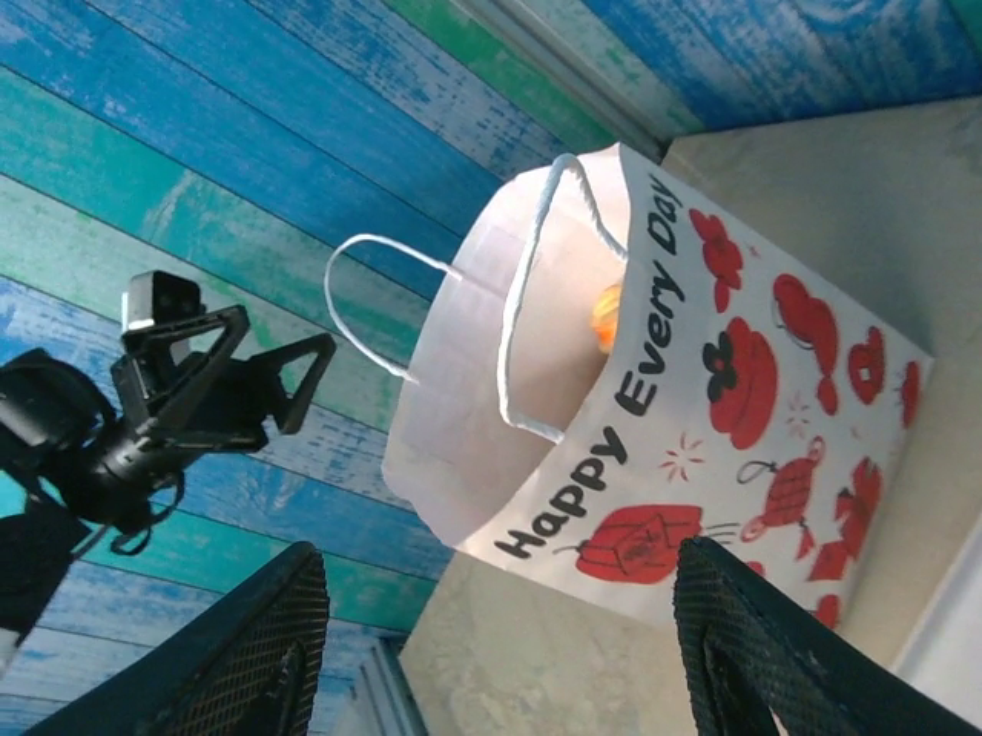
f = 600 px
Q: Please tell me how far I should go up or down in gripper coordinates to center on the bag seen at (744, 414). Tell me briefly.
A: The gripper should go 0.065 m down.
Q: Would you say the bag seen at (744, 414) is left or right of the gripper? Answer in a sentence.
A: In this image, the bag sits on the gripper's right.
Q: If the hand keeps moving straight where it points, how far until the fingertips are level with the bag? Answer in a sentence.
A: Measured along the approach axis, the fingertips are short of the bag by 0.150 m.
